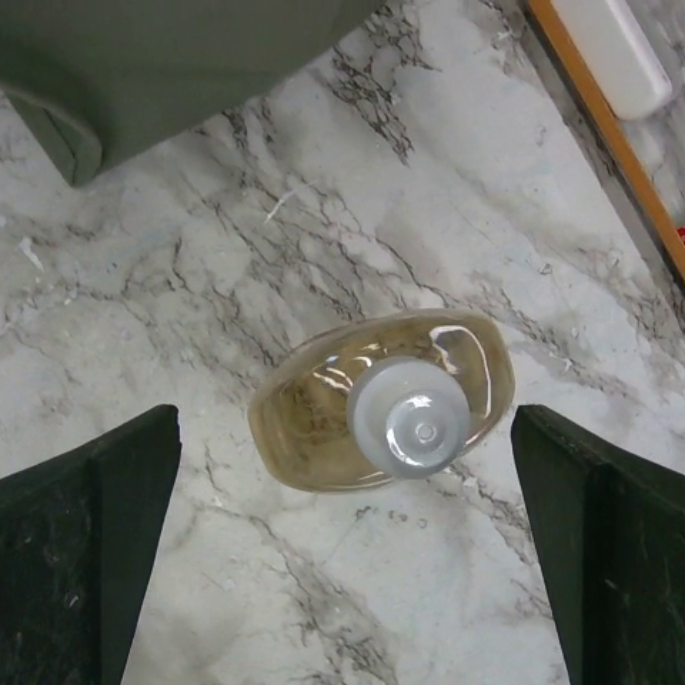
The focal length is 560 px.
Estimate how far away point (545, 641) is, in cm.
33.9
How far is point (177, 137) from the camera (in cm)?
30.4
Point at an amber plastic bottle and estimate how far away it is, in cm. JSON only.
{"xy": [377, 400], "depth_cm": 13.6}
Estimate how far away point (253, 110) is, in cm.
30.8
